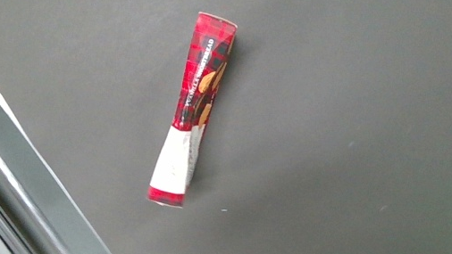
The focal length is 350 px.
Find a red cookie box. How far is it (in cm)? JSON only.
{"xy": [192, 106], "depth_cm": 36.1}
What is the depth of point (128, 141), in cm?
48.0
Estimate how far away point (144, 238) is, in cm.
51.9
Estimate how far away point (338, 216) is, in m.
0.515
